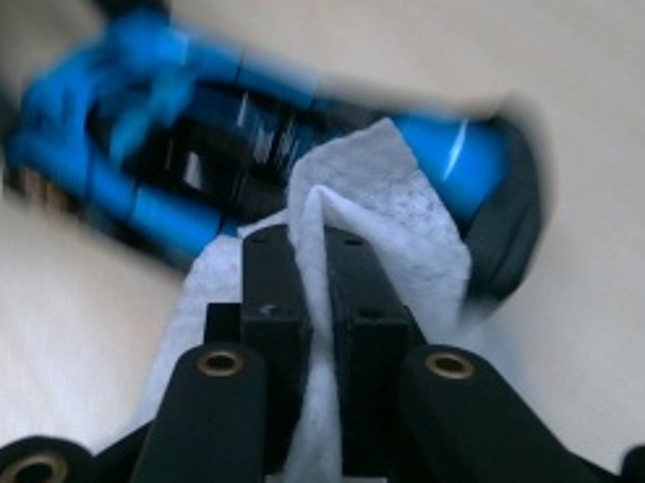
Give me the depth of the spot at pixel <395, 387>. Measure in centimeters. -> 7.2 cm, roughly.
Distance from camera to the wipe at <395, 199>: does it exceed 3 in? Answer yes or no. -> yes
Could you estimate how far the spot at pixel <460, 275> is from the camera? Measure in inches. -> 4.0 in or so.
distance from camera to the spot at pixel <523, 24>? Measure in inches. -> Somewhere near 8.2 in.
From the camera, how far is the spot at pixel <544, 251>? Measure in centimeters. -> About 16.1 cm.
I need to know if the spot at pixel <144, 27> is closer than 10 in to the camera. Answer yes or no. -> yes
